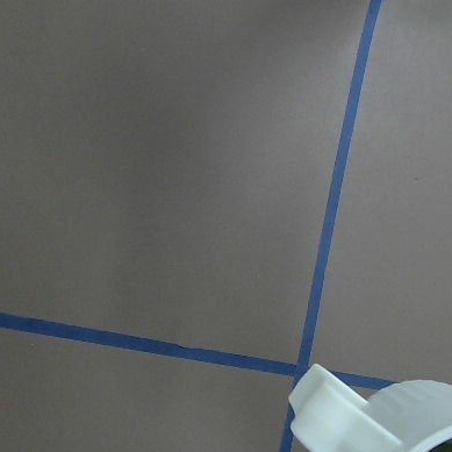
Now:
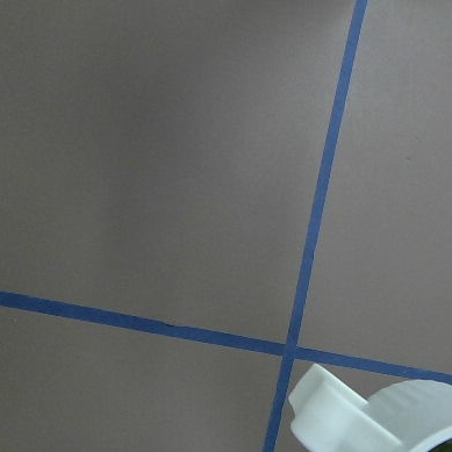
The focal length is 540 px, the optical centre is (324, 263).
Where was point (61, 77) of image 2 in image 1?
[76, 105]
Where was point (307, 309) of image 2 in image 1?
[318, 329]
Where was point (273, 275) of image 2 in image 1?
[284, 297]
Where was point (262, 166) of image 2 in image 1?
[272, 189]
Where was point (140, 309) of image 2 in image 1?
[154, 332]
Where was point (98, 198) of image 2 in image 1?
[113, 223]
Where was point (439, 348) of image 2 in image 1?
[449, 366]
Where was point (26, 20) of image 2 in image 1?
[42, 50]
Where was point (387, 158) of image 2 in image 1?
[395, 179]
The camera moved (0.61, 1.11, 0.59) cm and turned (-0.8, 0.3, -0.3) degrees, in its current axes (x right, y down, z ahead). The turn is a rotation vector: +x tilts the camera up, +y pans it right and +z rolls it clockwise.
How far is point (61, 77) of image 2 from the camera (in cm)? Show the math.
In image 1: (76, 105)
Lens distortion: small
Without the rotation = (76, 105) rotated by (0.8, -0.3, 0.3) degrees = (72, 95)
Parallax in y = 95 − 77 = 18 px
Pixels from centre = 95 − 263 = -168 px
Depth = (focal length × move down − pixels from centre × move ahead) ÷ parallax = (540 × 1.11 − (-168) × 0.59) ÷ 18 = (599.4 − (-99.12)) ÷ 18 = 698.52 ÷ 18 = 38.8 cm
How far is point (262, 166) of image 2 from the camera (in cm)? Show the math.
In image 1: (272, 189)
Lens distortion: small
Without the rotation = (272, 189) rotated by (0.8, -0.3, 0.3) degrees = (269, 181)
Parallax in y = 181 − 166 = 15 px
Pixels from centre = 181 − 263 = -82 px
Depth = (focal length × move down − pixels from centre × move ahead) ÷ parallax = (540 × 1.11 − (-82) × 0.59) ÷ 15 = (599.4 − (-48.38)) ÷ 15 = 647.78 ÷ 15 = 43.2 cm
